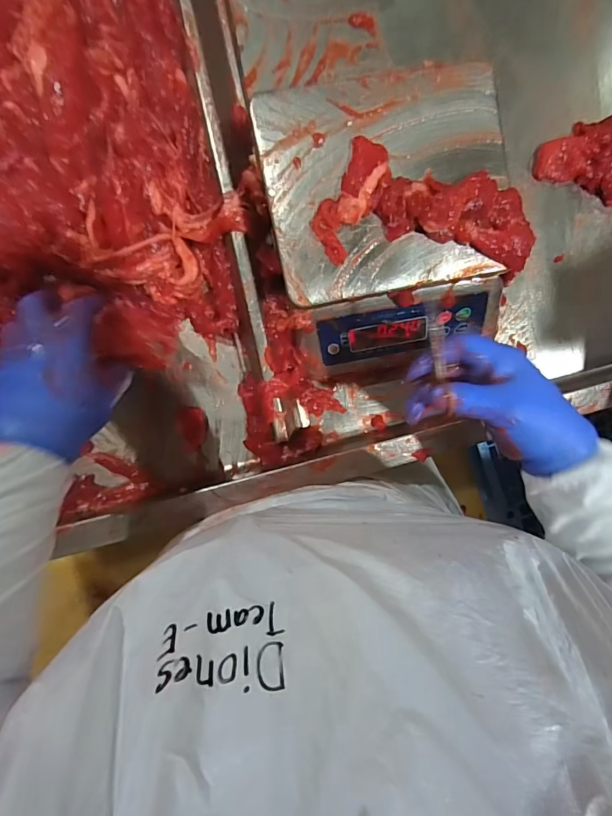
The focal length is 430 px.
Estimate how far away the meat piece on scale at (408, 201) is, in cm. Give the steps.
Opposite edges: (321, 202), (527, 261)
Physical size ≈ 19.4 cm
Size in pixels = √((527 − 321)² + (261 − 202)²) = 214 px
Depth = focal length × physical size ÷ size in pixels = 430 × 19.4 ÷ 214 = 39.0 cm
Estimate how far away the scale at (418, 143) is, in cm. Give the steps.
Opposite edges: (269, 203), (506, 160)
Physical size ≈ 25.5 cm
Size in pixels = √((506 − 269)² + (203 − 160)²) = 241 px
Depth = focal length × physical size ÷ size in pixels = 430 × 25.5 ÷ 241 = 45.5 cm
